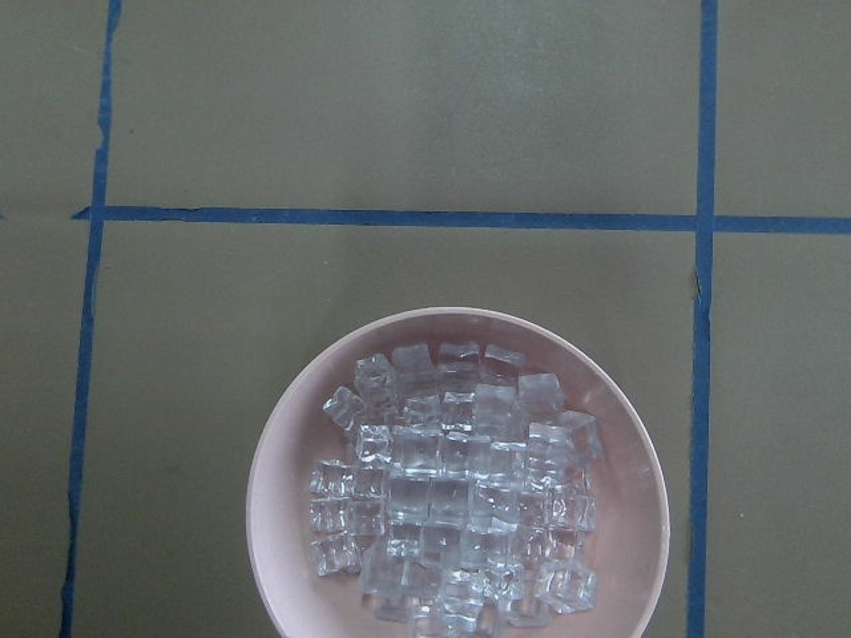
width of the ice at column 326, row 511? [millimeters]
~20 mm.
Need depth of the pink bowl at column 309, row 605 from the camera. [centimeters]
~32.7 cm.
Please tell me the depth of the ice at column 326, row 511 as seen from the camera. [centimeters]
~35.3 cm.
